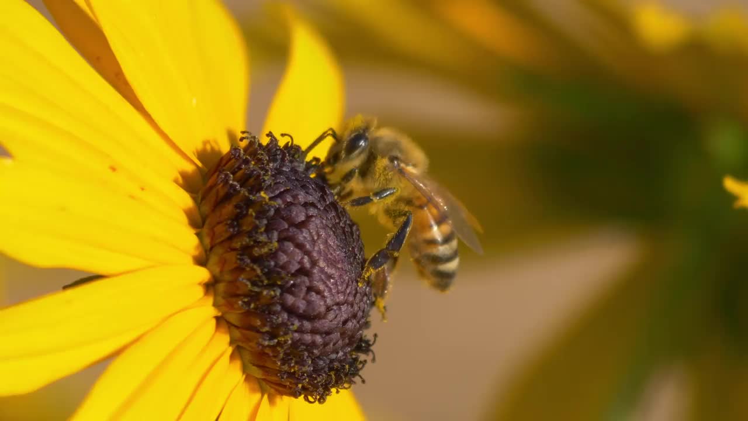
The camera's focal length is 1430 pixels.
depth from camera for the honey bee
Measure in millimetres.
Answer:
98 mm
Measure the honey bee for me, longest side. Measure in millimetres.
Answer:
13 mm
Give me the range from the camera to the flower center disc. Measure in millimetres.
Answer:
85 mm
need distance the honey bee seen at (398,202) to the flower center disc seen at (286,271)
Measure in millimetres.
Answer:
16 mm
